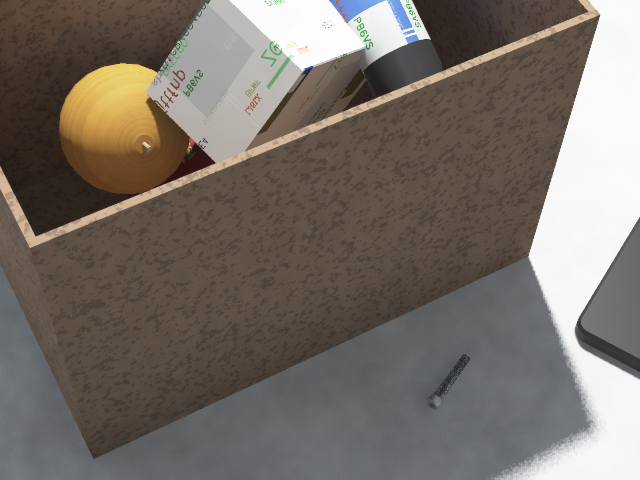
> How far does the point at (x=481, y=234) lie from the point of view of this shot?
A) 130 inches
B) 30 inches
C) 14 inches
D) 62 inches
B)
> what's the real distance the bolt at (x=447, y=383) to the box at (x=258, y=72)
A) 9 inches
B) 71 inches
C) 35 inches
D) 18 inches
A)
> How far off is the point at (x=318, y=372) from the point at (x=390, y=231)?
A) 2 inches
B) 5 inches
B)
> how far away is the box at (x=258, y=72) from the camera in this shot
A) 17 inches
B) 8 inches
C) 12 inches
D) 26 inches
D)
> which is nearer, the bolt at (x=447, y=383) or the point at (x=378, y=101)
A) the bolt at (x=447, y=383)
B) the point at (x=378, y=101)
B)
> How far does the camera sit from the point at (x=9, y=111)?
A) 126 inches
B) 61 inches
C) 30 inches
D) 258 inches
C)
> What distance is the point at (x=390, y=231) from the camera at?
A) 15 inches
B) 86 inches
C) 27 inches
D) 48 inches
C)
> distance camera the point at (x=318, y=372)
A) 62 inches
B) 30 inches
B)
